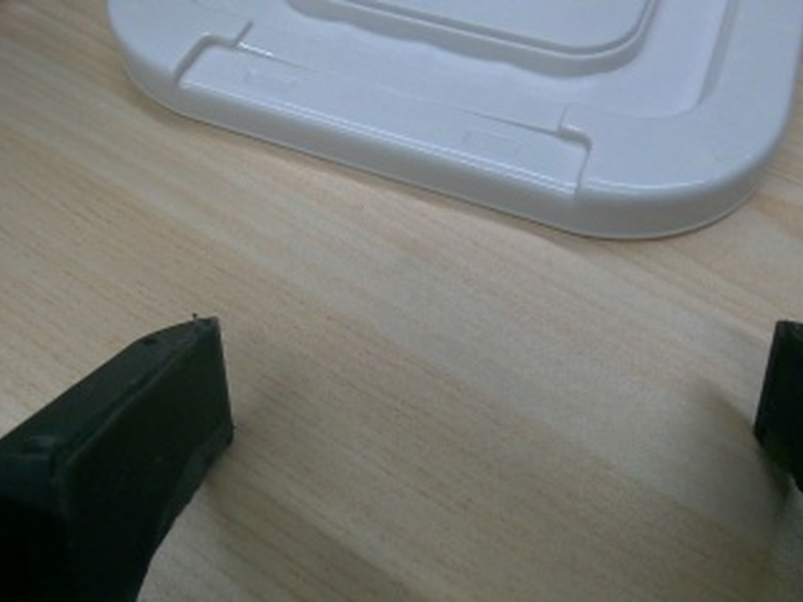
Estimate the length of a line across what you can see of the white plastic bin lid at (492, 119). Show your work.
Physical span ~ 13.1 cm
Endpoints: (196, 119), (786, 119)
Apparent span = 786 - 196 = 590 px
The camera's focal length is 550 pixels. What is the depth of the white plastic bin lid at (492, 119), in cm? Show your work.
Depth = focal length * physical span / apparent span = 550 * 13.1 / 590 = 12.2 cm
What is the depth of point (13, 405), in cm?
9.9
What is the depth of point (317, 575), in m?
0.086
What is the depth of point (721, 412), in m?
0.098
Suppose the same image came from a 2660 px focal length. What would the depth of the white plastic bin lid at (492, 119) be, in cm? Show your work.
Depth = focal length * physical span / apparent span = 2660 * 13.1 / 590 = 59.1 cm
